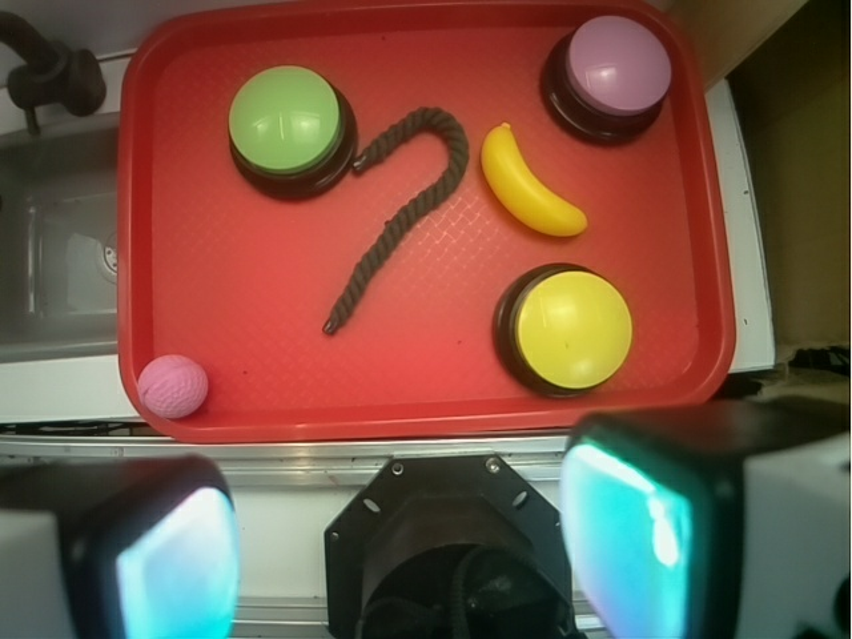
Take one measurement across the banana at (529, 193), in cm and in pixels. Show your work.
True span ~ 8.3 cm
Edges: (485, 140), (565, 236)
Apparent span = sqrt((565 - 485)**2 + (236 - 140)**2) = 125 px
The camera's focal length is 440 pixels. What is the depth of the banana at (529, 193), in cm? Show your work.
Depth = focal length * true span / apparent span = 440 * 8.3 / 125 = 29.2 cm
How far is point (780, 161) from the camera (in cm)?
29.2
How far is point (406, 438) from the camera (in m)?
0.298
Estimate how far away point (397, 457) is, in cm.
29.2
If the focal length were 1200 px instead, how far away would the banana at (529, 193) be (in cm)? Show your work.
Depth = focal length * true span / apparent span = 1200 * 8.3 / 125 = 79.7 cm
